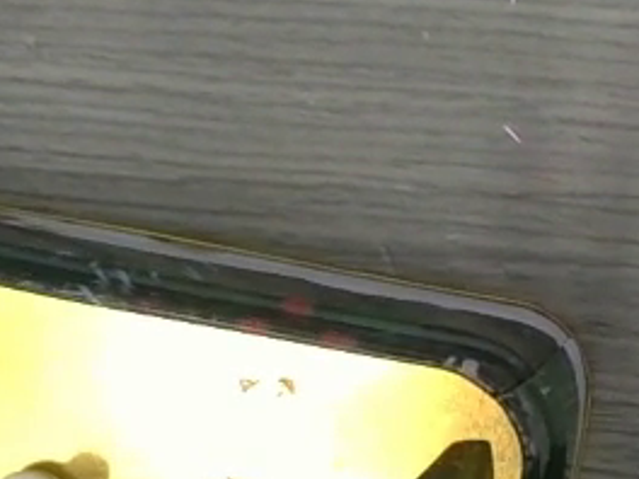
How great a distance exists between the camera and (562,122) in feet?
0.556

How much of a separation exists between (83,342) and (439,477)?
90 mm

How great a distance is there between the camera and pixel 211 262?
0.188m

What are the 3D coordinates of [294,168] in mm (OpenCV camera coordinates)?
(-3, -12, 186)

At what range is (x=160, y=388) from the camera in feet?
0.629

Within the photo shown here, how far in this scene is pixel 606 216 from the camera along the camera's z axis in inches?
6.57

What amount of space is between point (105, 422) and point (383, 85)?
3.01 inches

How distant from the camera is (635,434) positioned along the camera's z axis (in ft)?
0.544

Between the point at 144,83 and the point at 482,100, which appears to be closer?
the point at 482,100

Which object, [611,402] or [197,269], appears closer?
[611,402]

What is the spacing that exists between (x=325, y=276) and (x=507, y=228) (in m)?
0.032

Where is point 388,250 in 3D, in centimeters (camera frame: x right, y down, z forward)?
(1.2, 0.2, 18.0)

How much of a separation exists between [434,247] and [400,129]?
0.021 m

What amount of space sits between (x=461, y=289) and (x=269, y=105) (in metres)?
0.045

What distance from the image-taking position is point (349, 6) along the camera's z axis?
0.598ft

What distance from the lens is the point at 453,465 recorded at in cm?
12.9

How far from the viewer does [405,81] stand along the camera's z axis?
17.9 centimetres

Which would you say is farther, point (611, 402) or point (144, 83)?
point (144, 83)

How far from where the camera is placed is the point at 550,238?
6.71 inches

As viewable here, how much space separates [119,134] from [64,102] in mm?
12

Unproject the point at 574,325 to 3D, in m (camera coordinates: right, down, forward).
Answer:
(0.042, 0.014, 0.169)
